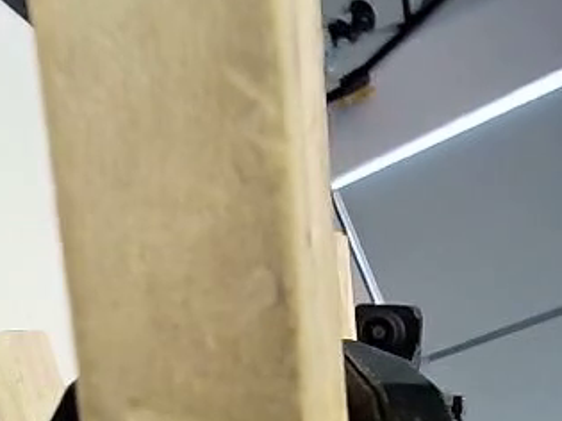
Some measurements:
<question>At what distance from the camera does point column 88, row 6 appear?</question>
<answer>It's roughly 2.3 in from the lens.</answer>
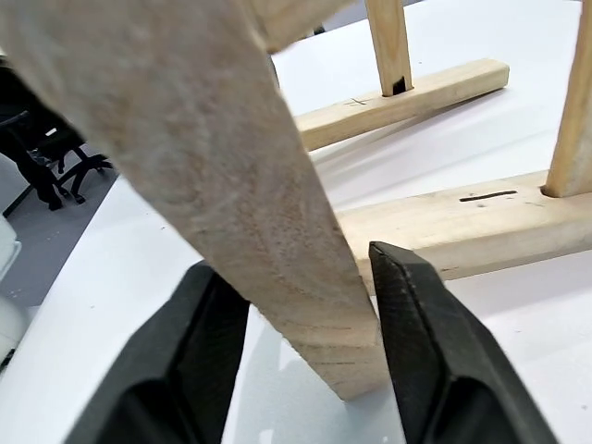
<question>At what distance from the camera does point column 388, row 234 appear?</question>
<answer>It's roughly 5.0 in from the lens.</answer>
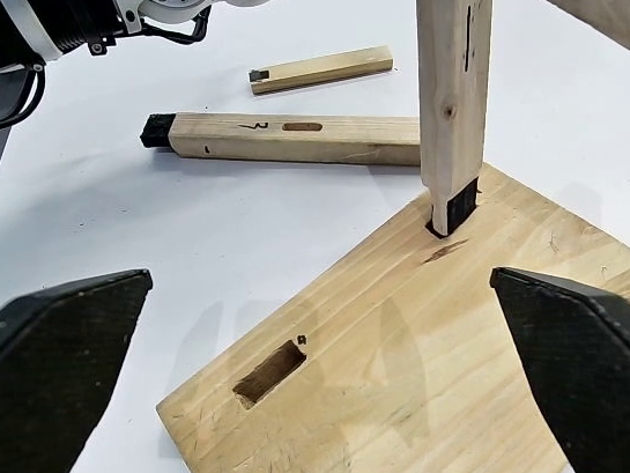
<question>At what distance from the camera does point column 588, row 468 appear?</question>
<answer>It's roughly 2.4 in from the lens.</answer>
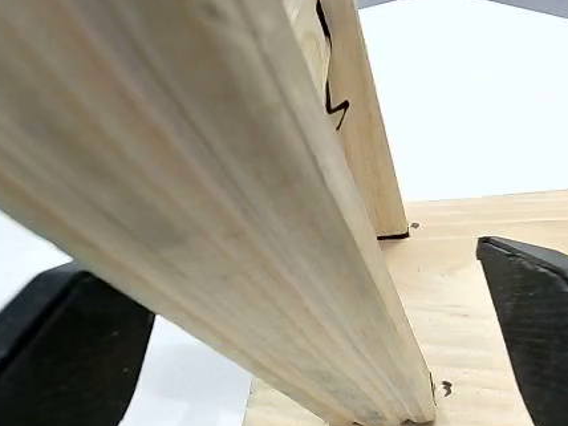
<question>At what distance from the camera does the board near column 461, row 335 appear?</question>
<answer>It's roughly 6.1 in from the lens.</answer>
